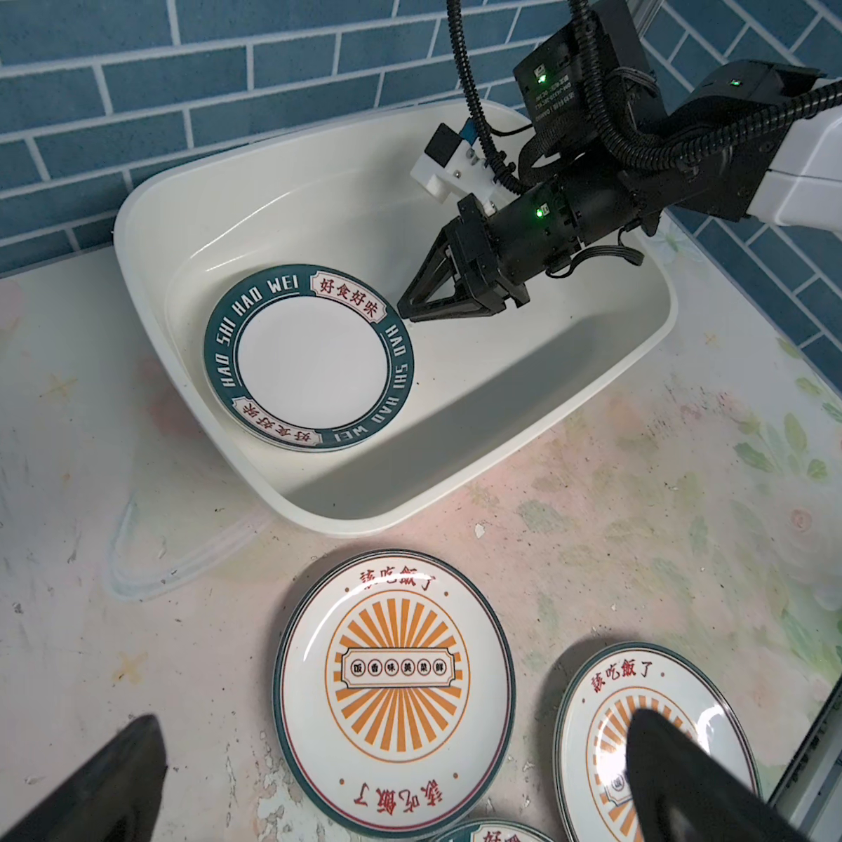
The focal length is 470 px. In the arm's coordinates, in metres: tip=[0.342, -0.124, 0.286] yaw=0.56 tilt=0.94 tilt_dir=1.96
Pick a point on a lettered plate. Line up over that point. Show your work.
Lettered plate: at (310, 366)
Spot straight below the gripper: (307, 698)
Offset right in the picture ≈ -0.019 m
Offset up in the picture ≈ 0.247 m
Picture right, in the arm's axes = (cos(yaw), sin(yaw)) = (cos(0.56), sin(0.56)) = (0.847, 0.531)
Picture up, in the arm's axes = (-sin(yaw), cos(yaw)) = (-0.531, 0.847)
Move = offset right × picture right + offset up × picture up = -0.019 × (0.847, 0.531) + 0.247 × (-0.531, 0.847) = (-0.147, 0.199) m
Goal = tip + move = (0.342, -0.124) + (-0.147, 0.199) = (0.195, 0.075) m
Distance to move = √((-0.147)² + 0.199²) = 0.247 m
Lined up already (within 0.02 m)? 0.247 ≥ 0.02, so no
